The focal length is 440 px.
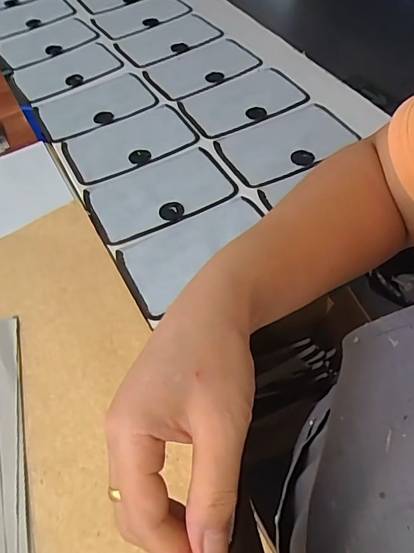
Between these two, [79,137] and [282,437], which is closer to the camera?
[282,437]

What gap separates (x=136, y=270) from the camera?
23.94 inches

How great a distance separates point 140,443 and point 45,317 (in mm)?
451

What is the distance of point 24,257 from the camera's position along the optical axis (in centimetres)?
65.0

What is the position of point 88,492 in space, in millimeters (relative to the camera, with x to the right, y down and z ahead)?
(-121, 220, 452)

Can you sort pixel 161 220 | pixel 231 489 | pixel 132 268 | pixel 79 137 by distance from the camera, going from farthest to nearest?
pixel 79 137
pixel 161 220
pixel 132 268
pixel 231 489

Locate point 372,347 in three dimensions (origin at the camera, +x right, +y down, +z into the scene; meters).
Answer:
(0.078, 0.033, 0.207)

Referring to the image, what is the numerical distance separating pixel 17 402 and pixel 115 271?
0.203 m

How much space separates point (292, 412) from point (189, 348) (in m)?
0.342

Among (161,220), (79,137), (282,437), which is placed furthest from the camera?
(79,137)

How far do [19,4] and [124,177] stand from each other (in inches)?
30.81

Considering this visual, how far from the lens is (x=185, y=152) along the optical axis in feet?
2.446

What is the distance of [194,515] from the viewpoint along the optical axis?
17.6 cm

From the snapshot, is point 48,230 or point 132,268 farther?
point 48,230

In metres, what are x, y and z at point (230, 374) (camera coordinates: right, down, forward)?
(0.010, 0.042, 0.187)

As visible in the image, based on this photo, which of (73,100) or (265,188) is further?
(73,100)

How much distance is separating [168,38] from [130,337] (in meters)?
0.781

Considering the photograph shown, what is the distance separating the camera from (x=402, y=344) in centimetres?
18.8

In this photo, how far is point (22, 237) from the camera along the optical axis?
0.669 m

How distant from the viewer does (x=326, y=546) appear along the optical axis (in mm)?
204

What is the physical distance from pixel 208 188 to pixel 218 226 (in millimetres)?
77

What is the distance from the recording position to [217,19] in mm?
1003

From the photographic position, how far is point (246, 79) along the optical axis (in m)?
0.856
